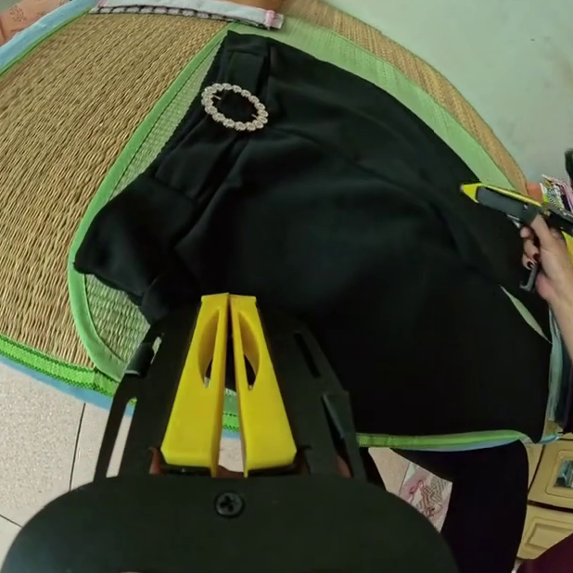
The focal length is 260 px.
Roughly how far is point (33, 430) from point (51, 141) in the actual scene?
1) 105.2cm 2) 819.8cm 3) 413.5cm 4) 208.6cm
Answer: 1
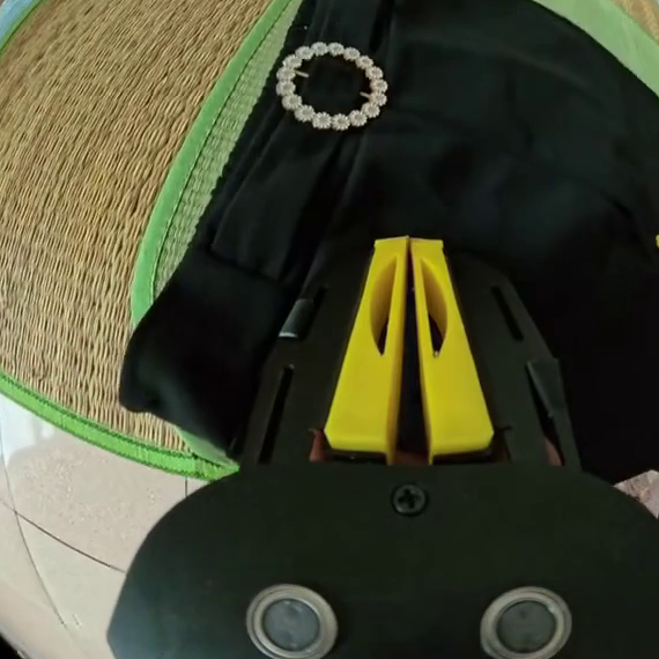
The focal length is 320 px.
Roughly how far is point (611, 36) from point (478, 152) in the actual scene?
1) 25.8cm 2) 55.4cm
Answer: 2
